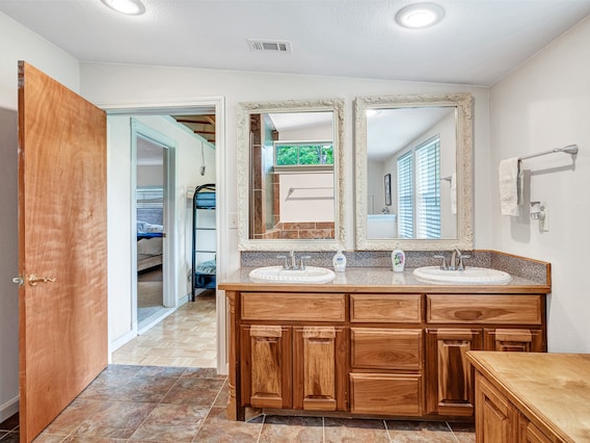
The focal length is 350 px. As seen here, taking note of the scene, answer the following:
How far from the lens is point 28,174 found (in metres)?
1.72

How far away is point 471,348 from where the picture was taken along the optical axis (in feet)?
6.19

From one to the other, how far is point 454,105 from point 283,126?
1.19m

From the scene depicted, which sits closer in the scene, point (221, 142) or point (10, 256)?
point (10, 256)

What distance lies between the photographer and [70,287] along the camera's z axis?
2106 millimetres

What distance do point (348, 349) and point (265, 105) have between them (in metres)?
1.70

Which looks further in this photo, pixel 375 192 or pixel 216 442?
pixel 375 192

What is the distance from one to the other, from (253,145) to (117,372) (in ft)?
6.46

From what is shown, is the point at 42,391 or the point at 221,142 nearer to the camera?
the point at 42,391

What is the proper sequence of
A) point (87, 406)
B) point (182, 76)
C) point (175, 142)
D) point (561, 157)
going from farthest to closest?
point (175, 142) → point (182, 76) → point (87, 406) → point (561, 157)

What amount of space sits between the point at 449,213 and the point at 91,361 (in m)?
2.69

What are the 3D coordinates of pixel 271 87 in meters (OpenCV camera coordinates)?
(-0.17, -0.96, 2.47)

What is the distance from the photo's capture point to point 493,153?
236 centimetres

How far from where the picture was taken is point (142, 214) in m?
6.70

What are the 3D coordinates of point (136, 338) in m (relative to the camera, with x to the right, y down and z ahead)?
(-1.52, 1.12, 3.25)

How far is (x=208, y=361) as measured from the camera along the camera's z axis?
2765 mm

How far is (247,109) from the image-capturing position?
246 cm

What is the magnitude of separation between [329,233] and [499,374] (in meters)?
1.33

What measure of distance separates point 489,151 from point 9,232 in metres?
3.07

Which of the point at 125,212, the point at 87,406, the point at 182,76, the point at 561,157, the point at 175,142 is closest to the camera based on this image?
the point at 561,157

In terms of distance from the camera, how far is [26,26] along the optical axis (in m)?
2.03

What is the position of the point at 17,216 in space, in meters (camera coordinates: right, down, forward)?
(-1.65, -0.03, 2.00)

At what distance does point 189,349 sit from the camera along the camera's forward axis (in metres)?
3.00
